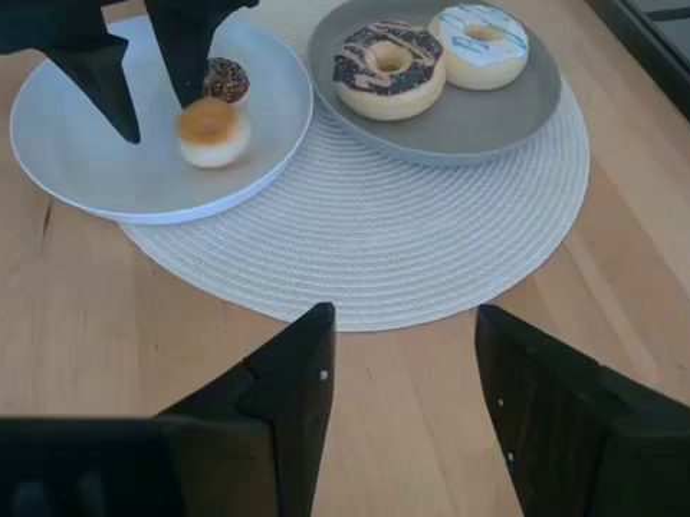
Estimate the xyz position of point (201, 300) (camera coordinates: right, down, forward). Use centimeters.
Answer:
(-8.3, 2.4, 27.5)

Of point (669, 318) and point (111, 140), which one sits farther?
point (111, 140)

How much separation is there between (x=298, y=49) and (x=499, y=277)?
250 mm

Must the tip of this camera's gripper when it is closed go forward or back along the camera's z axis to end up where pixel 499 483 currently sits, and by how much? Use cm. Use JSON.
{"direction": "forward", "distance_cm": 12.0}

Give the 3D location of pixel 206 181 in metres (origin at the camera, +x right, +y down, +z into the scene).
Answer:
(-0.089, -0.050, 0.306)

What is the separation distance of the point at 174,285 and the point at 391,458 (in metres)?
0.16

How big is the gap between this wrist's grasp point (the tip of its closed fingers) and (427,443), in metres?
0.15

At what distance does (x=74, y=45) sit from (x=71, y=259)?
0.12m

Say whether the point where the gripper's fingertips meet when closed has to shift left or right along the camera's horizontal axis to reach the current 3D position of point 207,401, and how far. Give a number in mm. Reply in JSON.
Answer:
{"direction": "left", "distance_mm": 34}

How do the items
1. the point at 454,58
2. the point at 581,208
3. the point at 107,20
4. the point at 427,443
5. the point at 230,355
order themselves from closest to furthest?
the point at 427,443, the point at 230,355, the point at 581,208, the point at 454,58, the point at 107,20

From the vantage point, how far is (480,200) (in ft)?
1.04

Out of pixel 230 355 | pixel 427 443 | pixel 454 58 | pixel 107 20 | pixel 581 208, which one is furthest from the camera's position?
pixel 107 20

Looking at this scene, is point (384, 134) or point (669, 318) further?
point (384, 134)

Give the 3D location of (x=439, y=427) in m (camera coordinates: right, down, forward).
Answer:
(0.049, 0.088, 0.242)

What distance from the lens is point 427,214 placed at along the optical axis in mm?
309

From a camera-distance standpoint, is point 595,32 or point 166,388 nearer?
point 166,388

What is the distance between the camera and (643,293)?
11.18 inches

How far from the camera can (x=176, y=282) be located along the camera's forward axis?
28.0 centimetres

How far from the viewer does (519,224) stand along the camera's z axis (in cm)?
30.6

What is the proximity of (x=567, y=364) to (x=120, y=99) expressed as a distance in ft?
0.89

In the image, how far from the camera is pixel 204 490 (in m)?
0.04

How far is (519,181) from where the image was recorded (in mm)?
325

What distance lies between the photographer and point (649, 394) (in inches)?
2.52

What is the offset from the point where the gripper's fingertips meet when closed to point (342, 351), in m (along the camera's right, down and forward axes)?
(-0.016, 0.034, 0.153)

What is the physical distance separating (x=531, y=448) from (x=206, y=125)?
0.28 metres

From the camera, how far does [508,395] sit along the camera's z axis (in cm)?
8.6

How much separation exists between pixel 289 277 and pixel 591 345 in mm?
182
